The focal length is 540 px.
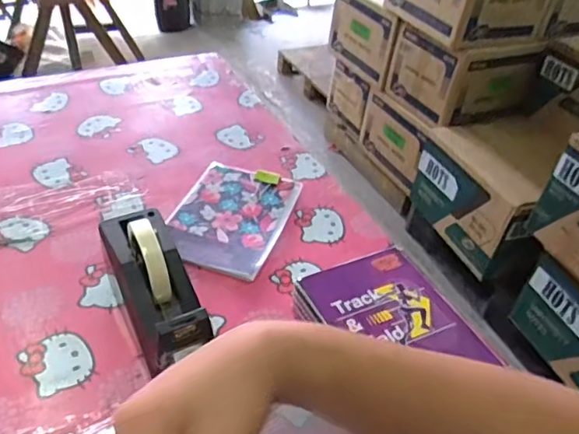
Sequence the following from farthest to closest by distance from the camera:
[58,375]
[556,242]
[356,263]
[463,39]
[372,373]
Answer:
1. [463,39]
2. [556,242]
3. [356,263]
4. [58,375]
5. [372,373]

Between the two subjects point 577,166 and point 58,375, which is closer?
point 58,375

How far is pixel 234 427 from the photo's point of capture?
24.6 cm

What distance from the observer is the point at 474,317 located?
189.2 centimetres

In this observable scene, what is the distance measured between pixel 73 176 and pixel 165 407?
0.700 meters

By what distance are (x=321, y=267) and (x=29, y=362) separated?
0.384 m

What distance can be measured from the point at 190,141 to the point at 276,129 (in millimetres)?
163

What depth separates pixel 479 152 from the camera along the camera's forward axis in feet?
5.621

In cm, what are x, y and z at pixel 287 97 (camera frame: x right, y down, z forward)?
(-1.2, -63.5, 287.4)

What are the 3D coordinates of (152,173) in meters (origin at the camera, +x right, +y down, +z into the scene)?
(-0.227, -0.072, 0.886)

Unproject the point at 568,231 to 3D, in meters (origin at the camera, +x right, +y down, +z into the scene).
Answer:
(0.673, 0.035, 1.345)

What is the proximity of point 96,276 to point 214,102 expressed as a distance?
0.497 m

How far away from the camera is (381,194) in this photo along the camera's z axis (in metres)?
2.244

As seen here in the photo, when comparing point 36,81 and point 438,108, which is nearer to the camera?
point 36,81

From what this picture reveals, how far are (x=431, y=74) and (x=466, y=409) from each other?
1688 millimetres

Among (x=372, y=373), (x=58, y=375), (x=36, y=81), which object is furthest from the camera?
(x=36, y=81)

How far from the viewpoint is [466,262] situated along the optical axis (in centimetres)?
180.1

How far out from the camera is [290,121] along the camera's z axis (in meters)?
2.690

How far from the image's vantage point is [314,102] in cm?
289.4

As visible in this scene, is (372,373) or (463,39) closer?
(372,373)

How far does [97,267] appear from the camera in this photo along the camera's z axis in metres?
0.708

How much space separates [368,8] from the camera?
81.94 inches

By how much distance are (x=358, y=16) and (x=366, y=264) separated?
1691 mm
